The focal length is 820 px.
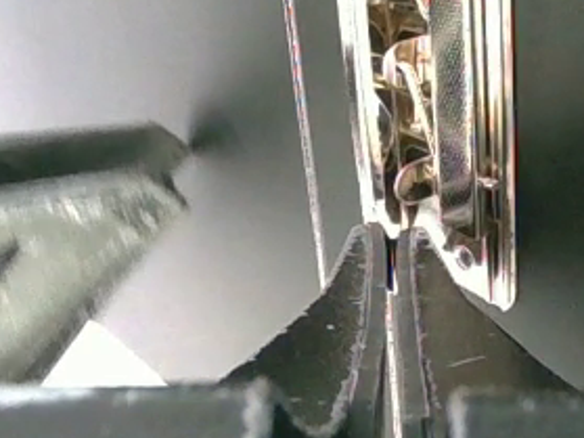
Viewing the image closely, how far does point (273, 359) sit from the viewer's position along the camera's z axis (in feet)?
0.297

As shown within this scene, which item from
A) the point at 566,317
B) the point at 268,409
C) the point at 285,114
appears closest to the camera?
the point at 268,409

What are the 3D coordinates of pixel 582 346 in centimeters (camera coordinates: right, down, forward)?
(5.4, 2.4, 15.0)

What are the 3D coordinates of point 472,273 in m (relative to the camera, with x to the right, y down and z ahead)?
(0.035, 0.011, 0.159)

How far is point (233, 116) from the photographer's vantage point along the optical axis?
0.212 metres

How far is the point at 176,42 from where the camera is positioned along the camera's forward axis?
0.220 meters

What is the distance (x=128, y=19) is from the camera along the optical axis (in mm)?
235

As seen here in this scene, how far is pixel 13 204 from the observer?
0.619 ft

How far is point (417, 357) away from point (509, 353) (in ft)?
0.033

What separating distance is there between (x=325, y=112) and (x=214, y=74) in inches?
1.64

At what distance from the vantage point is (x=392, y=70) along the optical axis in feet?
0.488

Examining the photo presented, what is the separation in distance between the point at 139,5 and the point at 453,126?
0.381 ft

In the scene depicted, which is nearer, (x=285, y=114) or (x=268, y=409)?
(x=268, y=409)

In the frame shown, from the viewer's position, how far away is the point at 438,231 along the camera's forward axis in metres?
0.156

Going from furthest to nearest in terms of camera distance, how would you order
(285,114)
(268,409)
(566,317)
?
(285,114) > (566,317) > (268,409)

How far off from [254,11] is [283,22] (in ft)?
0.035

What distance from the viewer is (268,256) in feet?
0.739

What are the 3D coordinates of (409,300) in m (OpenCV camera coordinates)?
(0.015, 0.011, 0.107)

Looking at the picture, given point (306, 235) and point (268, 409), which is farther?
point (306, 235)

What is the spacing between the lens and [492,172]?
146mm

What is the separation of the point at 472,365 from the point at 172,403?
5.5cm

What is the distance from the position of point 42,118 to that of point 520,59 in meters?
0.223
